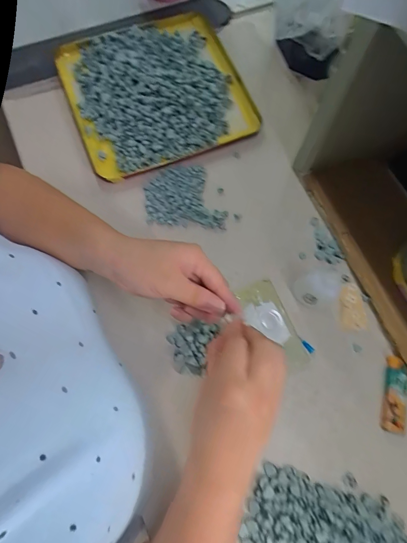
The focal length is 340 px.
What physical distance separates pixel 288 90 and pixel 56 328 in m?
0.490

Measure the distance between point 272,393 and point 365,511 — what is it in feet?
0.675

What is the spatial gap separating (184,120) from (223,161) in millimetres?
78

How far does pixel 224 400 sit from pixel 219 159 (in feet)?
1.081

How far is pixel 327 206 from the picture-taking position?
1.430 ft

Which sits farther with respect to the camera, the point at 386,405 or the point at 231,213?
the point at 231,213

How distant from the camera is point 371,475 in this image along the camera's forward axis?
354mm

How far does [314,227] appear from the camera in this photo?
0.437 m

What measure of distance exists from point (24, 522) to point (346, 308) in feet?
1.166

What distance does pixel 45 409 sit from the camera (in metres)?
0.240

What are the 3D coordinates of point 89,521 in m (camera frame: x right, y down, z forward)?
(-0.074, 0.162, 0.221)

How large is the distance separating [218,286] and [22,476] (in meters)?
0.200

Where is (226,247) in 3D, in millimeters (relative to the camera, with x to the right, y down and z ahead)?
(29, -30, 427)

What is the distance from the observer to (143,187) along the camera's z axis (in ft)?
1.466

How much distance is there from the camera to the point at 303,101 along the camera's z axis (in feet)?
1.706

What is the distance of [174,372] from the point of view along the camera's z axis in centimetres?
37.9

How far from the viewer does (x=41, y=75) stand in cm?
51.0

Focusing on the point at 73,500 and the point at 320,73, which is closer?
the point at 73,500

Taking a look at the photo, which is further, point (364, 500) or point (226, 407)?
point (364, 500)

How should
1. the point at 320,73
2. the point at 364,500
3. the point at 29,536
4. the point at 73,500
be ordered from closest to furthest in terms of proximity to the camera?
the point at 29,536 → the point at 73,500 → the point at 364,500 → the point at 320,73

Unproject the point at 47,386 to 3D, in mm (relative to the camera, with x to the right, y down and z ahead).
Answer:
(-116, 86, 253)

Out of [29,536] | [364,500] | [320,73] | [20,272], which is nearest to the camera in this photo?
[29,536]

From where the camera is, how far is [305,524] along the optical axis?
1.078ft
